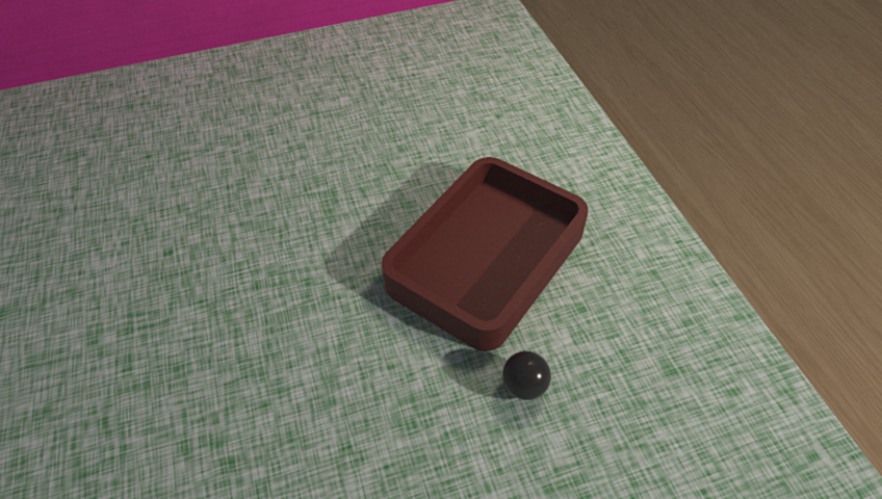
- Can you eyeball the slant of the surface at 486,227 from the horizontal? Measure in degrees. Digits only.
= 0
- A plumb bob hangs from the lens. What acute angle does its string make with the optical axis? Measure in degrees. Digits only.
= 38
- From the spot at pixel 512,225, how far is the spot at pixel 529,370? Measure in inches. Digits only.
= 7.1
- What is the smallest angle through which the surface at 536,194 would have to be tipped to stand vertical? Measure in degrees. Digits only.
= 0
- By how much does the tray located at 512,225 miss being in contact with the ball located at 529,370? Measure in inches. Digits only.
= 0.9
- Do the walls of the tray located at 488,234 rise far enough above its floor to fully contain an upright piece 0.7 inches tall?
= Yes
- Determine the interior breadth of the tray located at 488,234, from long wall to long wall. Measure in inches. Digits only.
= 4.4
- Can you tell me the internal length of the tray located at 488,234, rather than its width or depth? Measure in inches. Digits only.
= 6.5
